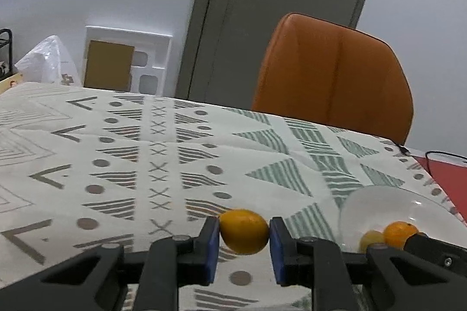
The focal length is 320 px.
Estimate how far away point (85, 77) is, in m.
1.495
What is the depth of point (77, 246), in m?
0.218
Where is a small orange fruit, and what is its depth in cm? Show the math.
Location: (243, 229)
Edge pixels: (244, 209), (244, 254)
Apparent span = 254 - 209 = 45 px
Real span ≈ 1.9 cm
Distance = focal length · real span / apparent span = 320 · 1.9 / 45 = 13.5 cm
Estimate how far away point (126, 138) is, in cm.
36.7
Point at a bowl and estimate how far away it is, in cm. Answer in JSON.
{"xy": [370, 207], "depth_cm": 32.6}
